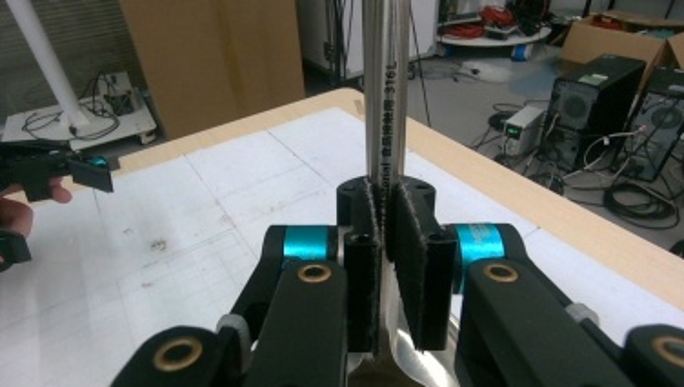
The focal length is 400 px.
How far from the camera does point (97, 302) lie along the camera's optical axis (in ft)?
1.19

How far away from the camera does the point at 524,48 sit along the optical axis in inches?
102.86

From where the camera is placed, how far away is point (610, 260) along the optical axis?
1.172 ft

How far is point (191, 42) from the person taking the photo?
1830 mm

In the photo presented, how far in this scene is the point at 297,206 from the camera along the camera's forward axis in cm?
45.9

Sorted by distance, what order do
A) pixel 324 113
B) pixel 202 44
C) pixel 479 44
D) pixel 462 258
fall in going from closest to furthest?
pixel 462 258 → pixel 324 113 → pixel 202 44 → pixel 479 44

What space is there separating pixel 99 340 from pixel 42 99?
2.60m

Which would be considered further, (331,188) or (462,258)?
(331,188)

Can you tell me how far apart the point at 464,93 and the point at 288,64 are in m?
1.01

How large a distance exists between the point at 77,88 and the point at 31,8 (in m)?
0.66

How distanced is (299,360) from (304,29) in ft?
8.78

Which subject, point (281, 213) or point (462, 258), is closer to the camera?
point (462, 258)

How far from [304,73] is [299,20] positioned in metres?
0.33

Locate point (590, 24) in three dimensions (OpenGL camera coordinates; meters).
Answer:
(1.398, 0.954, -2.218)

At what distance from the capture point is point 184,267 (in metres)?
0.39

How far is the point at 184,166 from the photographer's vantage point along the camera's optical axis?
0.55m

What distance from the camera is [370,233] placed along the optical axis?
0.08m

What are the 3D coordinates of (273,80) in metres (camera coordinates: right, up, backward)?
(-0.363, 0.600, -2.105)

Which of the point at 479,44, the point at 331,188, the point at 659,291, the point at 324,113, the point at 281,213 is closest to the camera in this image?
the point at 659,291

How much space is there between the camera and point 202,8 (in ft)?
5.84

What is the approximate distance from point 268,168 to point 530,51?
2720mm

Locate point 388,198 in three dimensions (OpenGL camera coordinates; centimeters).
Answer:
(1.3, -0.1, -10.8)

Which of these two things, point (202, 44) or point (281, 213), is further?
point (202, 44)
